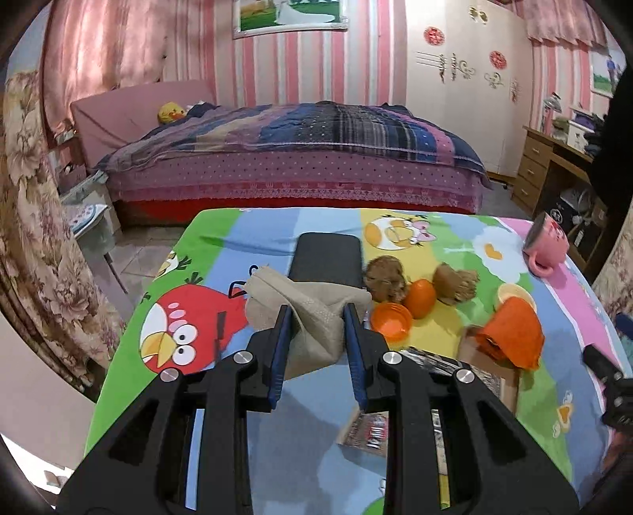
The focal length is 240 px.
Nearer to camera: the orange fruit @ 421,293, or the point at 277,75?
orange fruit @ 421,293
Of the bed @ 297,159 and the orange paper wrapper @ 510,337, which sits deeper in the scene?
bed
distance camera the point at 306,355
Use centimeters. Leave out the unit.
11.2
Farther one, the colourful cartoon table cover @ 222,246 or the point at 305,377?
colourful cartoon table cover @ 222,246
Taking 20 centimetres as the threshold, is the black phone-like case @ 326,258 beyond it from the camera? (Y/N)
Y
